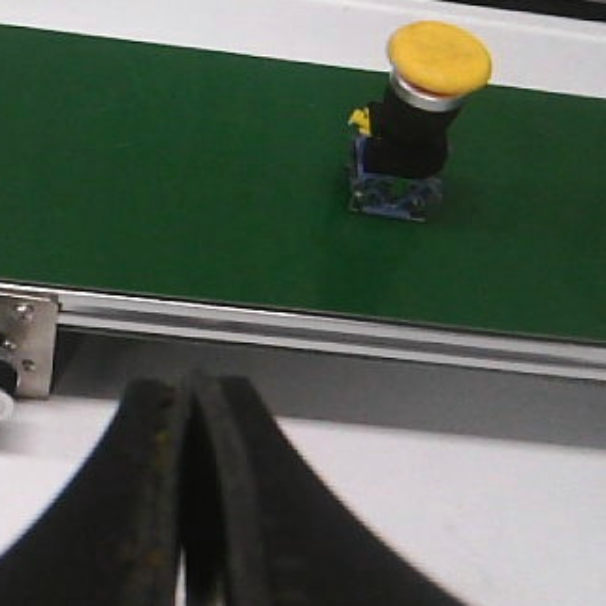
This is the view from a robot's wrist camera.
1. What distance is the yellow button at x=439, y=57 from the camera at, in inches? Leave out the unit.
13.1
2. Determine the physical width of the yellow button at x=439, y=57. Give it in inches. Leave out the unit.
1.4
